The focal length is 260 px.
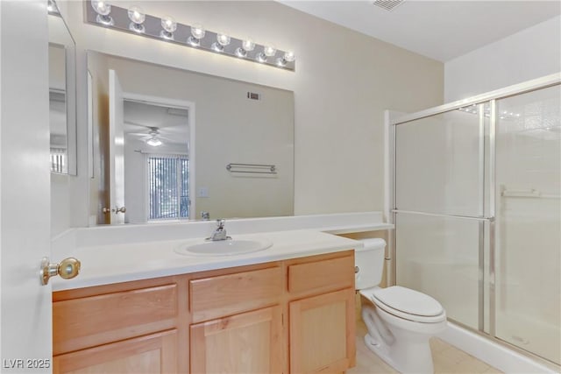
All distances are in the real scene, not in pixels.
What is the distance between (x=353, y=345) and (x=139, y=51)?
6.69 ft

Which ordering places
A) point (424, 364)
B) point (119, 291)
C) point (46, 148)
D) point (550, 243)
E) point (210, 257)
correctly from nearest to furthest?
point (46, 148)
point (119, 291)
point (210, 257)
point (424, 364)
point (550, 243)

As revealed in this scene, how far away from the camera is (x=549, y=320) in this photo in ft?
6.10

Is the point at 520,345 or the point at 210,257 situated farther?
the point at 520,345

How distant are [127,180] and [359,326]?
199cm

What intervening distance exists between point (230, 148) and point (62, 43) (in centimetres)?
93

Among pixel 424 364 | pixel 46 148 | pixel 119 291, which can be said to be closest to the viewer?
pixel 46 148

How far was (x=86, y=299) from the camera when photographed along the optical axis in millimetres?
896

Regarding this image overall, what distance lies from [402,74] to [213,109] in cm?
183

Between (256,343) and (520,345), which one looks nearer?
(256,343)

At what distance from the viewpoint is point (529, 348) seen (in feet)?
5.52

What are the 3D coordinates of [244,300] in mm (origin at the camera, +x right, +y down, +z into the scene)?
(-158, 507, 1148)

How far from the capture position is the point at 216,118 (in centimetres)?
166

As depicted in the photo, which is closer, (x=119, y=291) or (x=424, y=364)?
(x=119, y=291)

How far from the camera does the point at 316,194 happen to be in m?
1.99

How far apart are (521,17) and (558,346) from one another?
236 cm

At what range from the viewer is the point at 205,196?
1.62 metres

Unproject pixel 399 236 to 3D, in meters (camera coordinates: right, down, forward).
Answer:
(1.08, 0.45, 2.35)

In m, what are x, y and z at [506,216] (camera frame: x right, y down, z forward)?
(1.75, 0.23, 2.00)

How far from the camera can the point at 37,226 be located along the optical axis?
1.96 ft

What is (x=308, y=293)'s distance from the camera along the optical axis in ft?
4.26

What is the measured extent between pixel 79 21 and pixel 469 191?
279 centimetres

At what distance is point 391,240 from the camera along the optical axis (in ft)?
7.75
